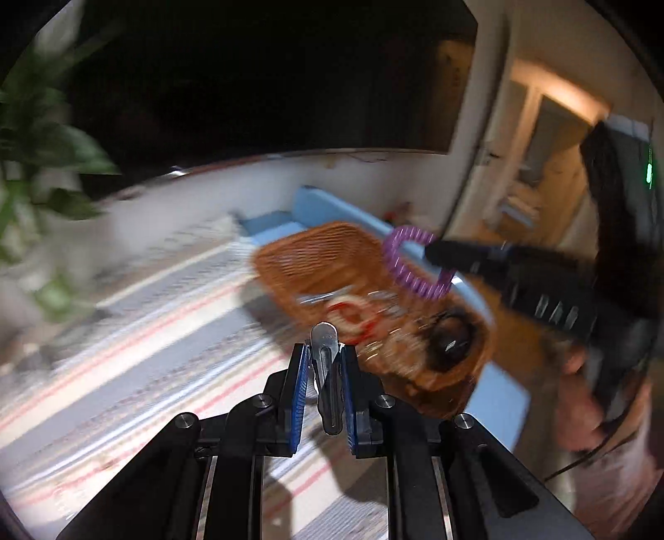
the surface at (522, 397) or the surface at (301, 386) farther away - The surface at (522, 397).
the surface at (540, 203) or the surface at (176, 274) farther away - The surface at (540, 203).
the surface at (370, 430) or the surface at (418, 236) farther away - The surface at (418, 236).
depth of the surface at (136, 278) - 32.3 centimetres.
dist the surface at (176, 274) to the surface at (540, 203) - 370.0 centimetres.
